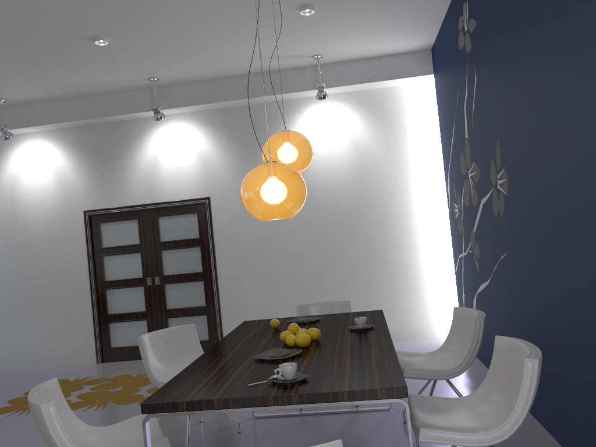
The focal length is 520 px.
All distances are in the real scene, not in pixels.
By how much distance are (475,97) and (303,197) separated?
2.38m

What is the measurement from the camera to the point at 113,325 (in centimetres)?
694

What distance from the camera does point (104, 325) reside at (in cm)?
693

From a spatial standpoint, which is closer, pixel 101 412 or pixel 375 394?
pixel 375 394

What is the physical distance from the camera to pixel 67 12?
436 centimetres

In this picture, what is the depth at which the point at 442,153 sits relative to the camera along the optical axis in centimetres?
645

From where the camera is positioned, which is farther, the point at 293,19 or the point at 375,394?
the point at 293,19

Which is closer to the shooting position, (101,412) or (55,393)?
(55,393)

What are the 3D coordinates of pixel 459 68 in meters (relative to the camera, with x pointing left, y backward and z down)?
(-1.51, -4.82, -1.45)

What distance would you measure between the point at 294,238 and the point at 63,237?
3.16m

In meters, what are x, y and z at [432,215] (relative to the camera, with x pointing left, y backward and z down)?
(-1.68, -6.45, -0.11)

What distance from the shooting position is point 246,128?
22.1 feet

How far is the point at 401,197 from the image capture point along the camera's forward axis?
6.50m

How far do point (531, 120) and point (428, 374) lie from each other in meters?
1.69

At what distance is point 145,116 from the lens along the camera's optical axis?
678cm

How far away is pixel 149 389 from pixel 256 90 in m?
3.68

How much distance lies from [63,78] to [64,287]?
2.77m

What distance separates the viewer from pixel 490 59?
380cm

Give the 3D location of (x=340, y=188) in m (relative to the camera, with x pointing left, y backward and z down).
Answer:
(-0.55, -6.58, -0.44)

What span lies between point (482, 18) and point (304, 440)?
3362 mm

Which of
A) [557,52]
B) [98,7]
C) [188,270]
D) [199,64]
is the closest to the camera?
[557,52]

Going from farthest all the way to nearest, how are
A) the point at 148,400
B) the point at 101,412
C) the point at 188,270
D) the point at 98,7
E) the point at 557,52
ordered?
the point at 188,270, the point at 101,412, the point at 98,7, the point at 557,52, the point at 148,400

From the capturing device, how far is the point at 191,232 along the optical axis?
684cm
